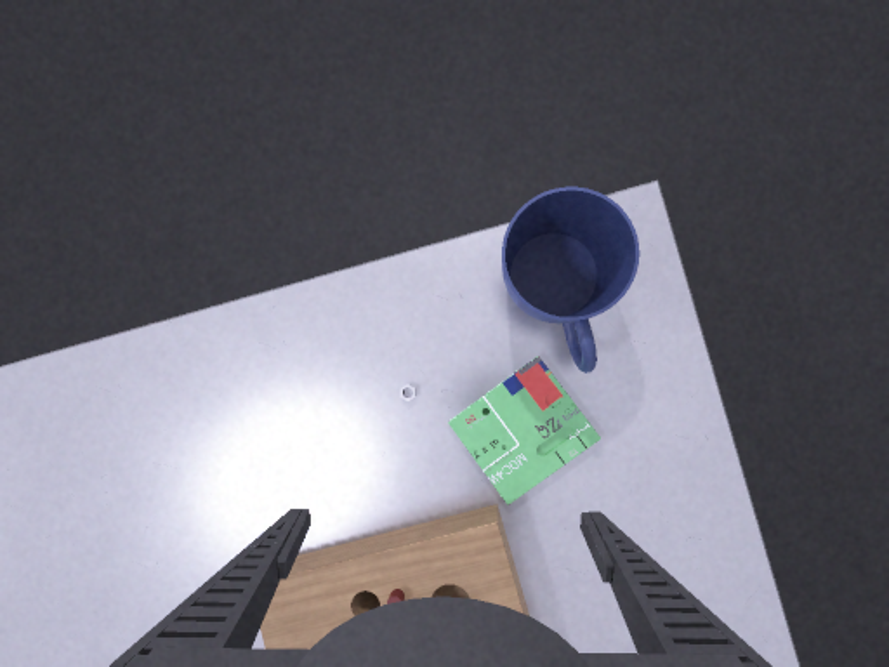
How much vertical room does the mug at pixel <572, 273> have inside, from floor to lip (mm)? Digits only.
92
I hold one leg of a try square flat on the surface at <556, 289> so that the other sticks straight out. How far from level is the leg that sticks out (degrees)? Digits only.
90
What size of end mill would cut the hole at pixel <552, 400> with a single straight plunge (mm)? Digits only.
12
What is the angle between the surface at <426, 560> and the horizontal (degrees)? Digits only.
0
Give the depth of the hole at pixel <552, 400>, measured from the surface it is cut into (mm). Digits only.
3
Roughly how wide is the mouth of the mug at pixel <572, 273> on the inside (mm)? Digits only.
83
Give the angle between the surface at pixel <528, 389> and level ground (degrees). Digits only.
0
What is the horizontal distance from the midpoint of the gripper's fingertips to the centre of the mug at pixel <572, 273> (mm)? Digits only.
131
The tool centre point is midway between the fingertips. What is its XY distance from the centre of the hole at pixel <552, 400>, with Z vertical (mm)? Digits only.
62
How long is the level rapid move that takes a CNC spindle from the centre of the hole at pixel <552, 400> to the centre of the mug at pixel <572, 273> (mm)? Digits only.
103
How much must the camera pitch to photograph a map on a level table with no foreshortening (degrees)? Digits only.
7
